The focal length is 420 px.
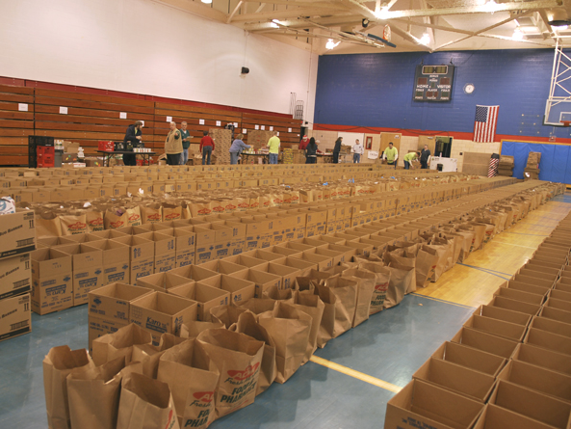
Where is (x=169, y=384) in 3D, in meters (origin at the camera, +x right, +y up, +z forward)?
(-0.56, -0.82, 2.01)

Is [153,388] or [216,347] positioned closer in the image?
[153,388]

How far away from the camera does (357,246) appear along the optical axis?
4651mm

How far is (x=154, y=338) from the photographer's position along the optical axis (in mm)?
2615

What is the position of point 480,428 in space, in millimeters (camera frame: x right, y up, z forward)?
(876, -958, 1862)

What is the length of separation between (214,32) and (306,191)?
12.8 m

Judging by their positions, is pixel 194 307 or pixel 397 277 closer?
pixel 194 307

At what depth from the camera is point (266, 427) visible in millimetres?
2333

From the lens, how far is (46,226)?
451 cm

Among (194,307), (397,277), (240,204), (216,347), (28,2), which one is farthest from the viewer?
(28,2)

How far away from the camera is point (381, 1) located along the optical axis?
15499 millimetres

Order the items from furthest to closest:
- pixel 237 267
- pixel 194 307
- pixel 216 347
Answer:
1. pixel 237 267
2. pixel 194 307
3. pixel 216 347

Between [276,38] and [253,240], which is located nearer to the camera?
[253,240]

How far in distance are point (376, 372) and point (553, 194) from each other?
1704cm

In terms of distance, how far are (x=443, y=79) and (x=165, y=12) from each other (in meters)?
14.7

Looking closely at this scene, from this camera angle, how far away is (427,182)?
12806 millimetres

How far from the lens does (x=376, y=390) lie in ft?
9.18

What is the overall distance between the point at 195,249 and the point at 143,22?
13628 mm

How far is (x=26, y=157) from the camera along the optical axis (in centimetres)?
1284

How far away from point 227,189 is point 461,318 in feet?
16.1

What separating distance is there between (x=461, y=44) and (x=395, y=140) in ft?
18.9

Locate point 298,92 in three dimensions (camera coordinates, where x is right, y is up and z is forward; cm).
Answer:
(79, 713, 2432)

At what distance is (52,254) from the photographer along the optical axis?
365 cm
